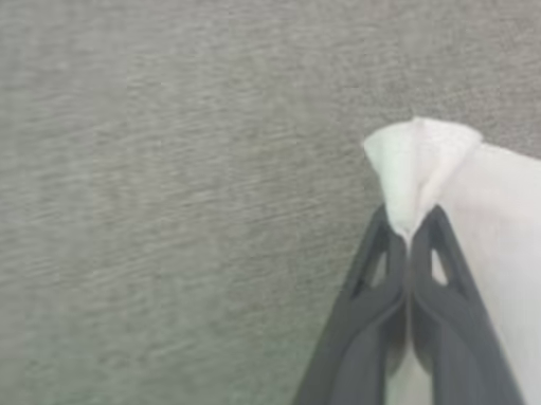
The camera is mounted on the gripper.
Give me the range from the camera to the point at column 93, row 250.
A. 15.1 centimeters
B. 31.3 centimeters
A. 15.1 centimeters
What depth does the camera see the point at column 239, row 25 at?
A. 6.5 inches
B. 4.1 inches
A. 6.5 inches
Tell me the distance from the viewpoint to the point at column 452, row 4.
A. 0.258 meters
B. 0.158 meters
B. 0.158 meters
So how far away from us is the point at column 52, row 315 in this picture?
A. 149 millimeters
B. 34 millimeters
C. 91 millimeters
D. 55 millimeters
A. 149 millimeters
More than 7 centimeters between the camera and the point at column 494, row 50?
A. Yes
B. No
A. Yes
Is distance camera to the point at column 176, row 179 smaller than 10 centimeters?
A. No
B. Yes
A. No
